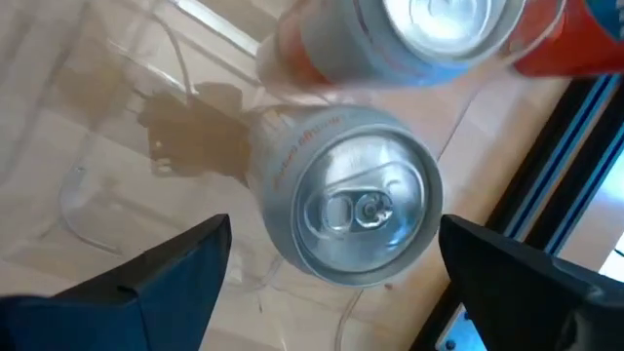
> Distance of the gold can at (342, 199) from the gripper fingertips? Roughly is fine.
Approximately 1 cm.
